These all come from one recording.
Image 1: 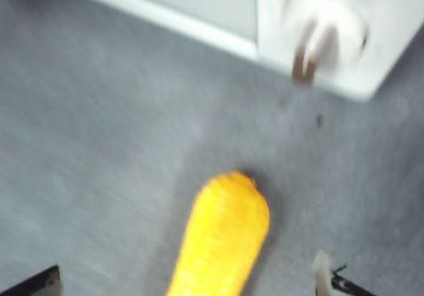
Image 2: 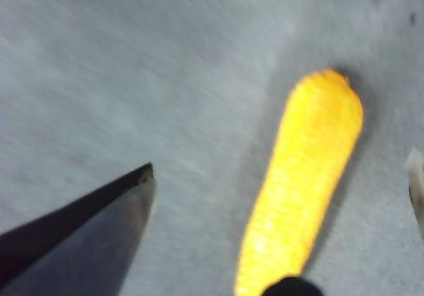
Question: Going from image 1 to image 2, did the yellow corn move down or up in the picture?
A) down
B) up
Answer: B

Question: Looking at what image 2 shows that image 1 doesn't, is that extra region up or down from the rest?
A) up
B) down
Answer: B

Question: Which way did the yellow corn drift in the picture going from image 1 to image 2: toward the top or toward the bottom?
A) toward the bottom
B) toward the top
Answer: B

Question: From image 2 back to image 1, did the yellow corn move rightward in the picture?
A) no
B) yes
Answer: A

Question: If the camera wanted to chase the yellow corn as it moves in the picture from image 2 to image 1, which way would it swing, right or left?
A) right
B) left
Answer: B

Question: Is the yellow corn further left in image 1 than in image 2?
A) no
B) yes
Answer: B

